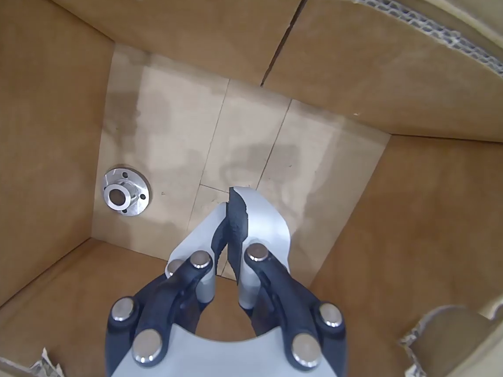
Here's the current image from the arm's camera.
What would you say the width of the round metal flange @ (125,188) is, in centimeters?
4.9 cm

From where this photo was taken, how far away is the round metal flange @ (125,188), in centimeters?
22.4 cm

